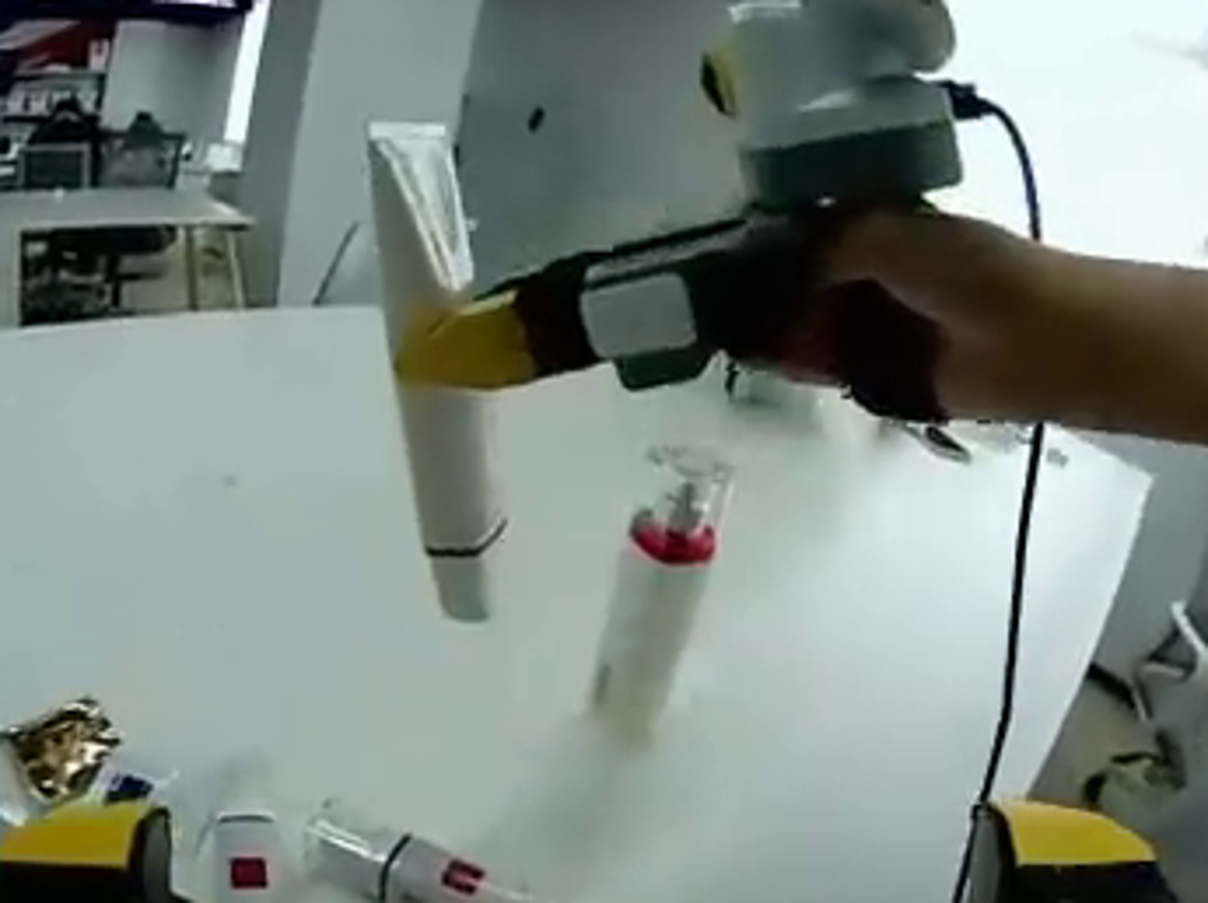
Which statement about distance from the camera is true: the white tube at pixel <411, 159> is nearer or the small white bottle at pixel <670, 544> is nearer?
the white tube is nearer
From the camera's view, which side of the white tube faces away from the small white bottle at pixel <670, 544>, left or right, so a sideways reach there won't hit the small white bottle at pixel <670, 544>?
left
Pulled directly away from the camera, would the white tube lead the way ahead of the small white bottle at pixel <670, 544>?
no
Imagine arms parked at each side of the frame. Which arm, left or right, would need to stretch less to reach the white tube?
left
